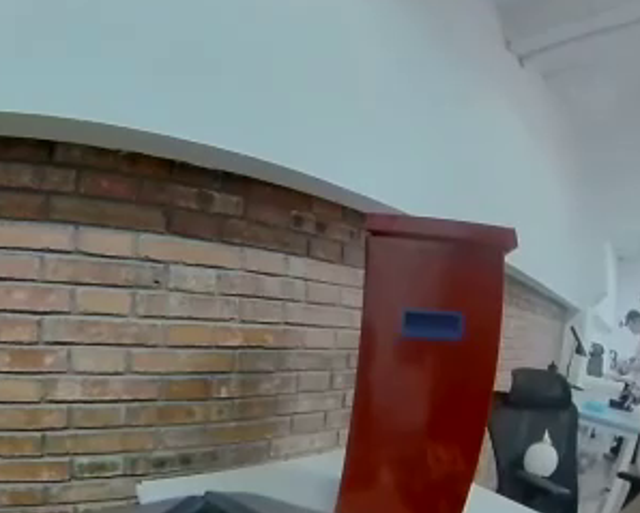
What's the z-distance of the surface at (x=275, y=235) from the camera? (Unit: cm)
That's 78.7cm.

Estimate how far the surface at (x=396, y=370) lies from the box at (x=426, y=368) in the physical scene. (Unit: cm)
3.9cm or so.

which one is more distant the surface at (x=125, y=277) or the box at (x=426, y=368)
Farther: the surface at (x=125, y=277)

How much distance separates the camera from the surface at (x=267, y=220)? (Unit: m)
The camera is 0.775m from the surface at (x=267, y=220).

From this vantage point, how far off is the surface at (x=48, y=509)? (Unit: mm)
Its depth is about 350mm.

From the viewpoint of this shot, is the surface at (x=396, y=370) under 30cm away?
no

